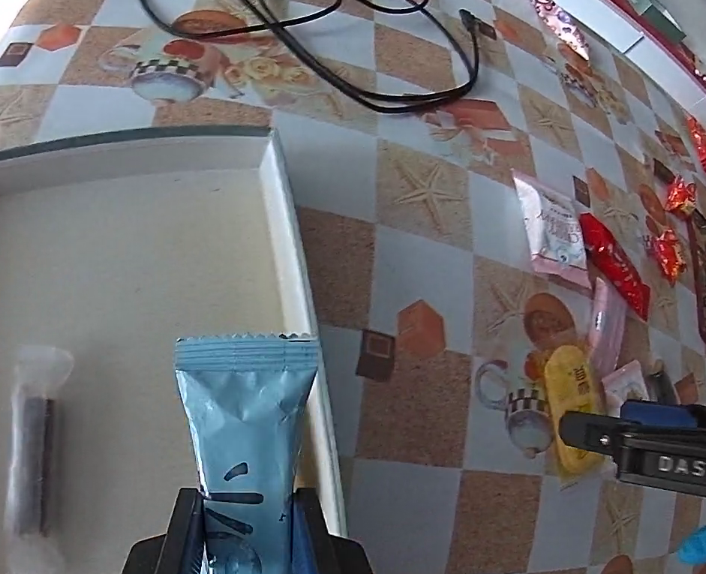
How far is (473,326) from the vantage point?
0.261m

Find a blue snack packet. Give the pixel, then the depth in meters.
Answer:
(245, 431), 0.104 meters

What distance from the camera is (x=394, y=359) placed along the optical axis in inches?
9.28

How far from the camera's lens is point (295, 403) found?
0.109 metres

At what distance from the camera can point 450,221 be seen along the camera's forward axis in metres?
0.278

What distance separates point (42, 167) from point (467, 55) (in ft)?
1.069

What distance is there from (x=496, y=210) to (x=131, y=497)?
0.271 meters

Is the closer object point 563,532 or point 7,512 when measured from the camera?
point 7,512

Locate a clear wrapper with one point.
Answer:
(34, 453)

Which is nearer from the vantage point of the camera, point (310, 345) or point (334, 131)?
point (310, 345)

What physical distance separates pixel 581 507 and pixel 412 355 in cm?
16.6

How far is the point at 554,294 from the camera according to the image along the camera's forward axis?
29.5 centimetres

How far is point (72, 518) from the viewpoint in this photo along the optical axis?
15.2 centimetres

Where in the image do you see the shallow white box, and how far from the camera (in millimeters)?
(76, 266), 189 millimeters

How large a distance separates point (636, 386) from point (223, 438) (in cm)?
31.7

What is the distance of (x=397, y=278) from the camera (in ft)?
0.823

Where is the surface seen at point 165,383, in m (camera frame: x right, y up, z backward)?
(-0.082, -0.042, -0.187)

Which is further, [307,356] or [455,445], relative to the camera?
[455,445]

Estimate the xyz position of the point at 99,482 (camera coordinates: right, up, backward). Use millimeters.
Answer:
(-107, -82, -162)

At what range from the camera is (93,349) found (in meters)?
0.180
